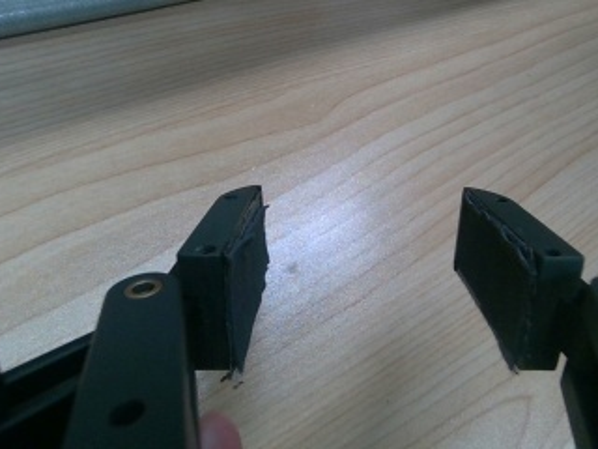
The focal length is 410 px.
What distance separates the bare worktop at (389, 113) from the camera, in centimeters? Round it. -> 17 cm
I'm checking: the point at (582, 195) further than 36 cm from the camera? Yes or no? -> No
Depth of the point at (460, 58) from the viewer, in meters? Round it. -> 0.19 m
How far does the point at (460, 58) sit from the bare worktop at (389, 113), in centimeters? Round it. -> 6 cm
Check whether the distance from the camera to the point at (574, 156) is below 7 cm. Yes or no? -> No
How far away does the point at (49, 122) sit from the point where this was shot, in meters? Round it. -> 0.14 m
